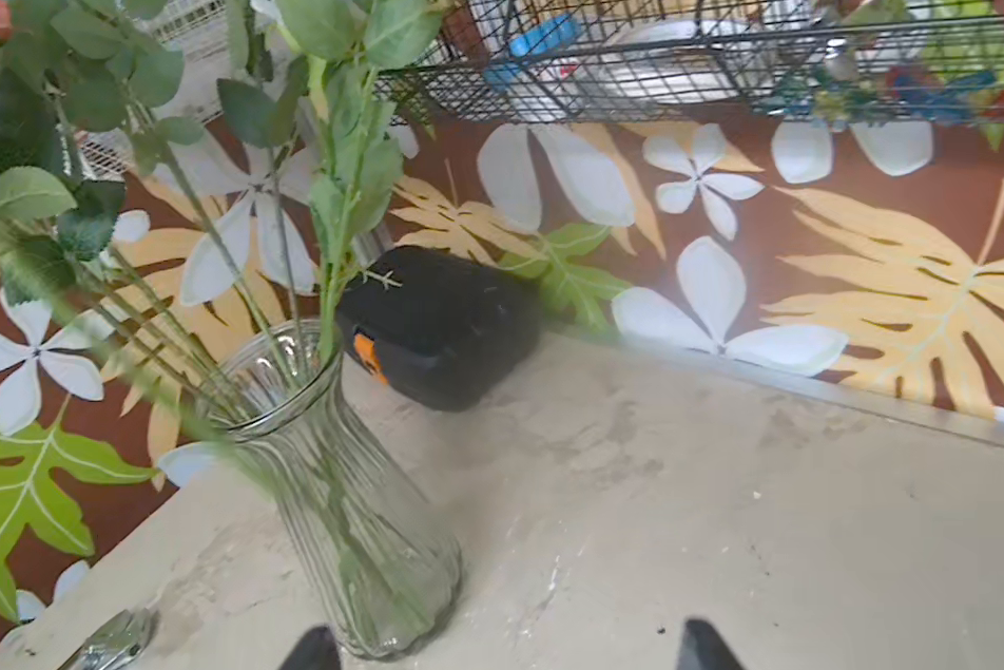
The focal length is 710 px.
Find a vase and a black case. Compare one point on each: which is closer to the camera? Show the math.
Vase: at (382, 559), depth ≈ 46.2 cm
Black case: at (438, 322), depth ≈ 69.2 cm
Comparison: 46.2 < 69.2
Closer: vase
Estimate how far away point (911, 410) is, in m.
0.524
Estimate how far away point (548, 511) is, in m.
0.551
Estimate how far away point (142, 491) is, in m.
0.773
